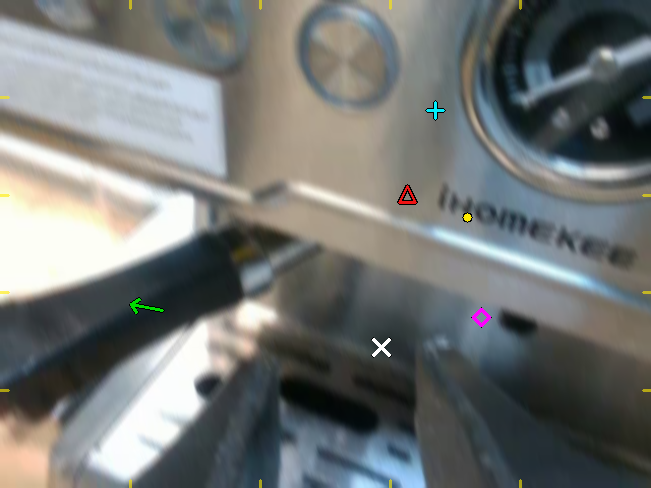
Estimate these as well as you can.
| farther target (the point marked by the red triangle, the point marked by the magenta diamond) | point marked by the magenta diamond |
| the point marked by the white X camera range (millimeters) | 333 |
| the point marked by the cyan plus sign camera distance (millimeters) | 117 |
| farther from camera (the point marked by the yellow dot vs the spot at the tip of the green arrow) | spot at the tip of the green arrow |
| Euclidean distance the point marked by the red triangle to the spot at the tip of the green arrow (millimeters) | 119 |
